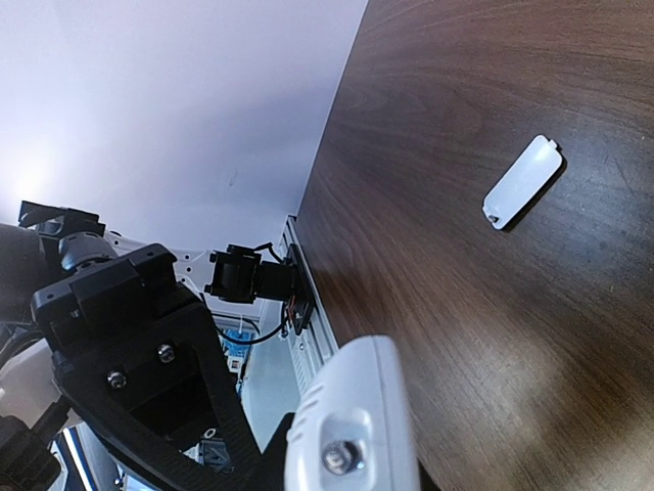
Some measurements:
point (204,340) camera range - 0.118 m
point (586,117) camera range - 0.142 m
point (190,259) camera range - 0.480 m
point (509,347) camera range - 0.171 m
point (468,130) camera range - 0.239 m
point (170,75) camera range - 0.567 m
